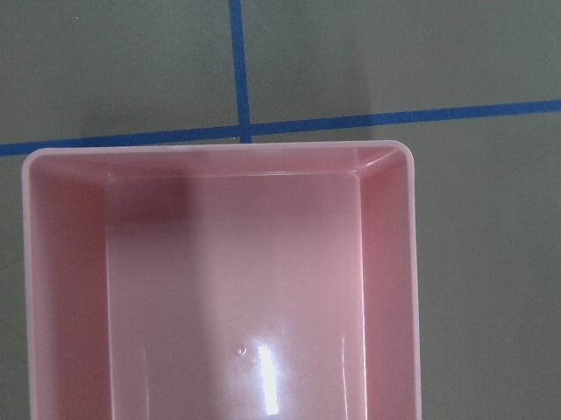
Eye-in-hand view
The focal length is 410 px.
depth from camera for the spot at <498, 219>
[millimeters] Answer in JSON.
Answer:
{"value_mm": 365}
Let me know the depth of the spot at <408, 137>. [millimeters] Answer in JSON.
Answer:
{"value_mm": 362}
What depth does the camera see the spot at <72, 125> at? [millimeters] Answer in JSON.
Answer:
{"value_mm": 353}
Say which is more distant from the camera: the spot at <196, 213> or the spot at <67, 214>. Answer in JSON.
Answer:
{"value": "spot at <196, 213>"}
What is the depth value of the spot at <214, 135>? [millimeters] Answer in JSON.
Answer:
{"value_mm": 358}
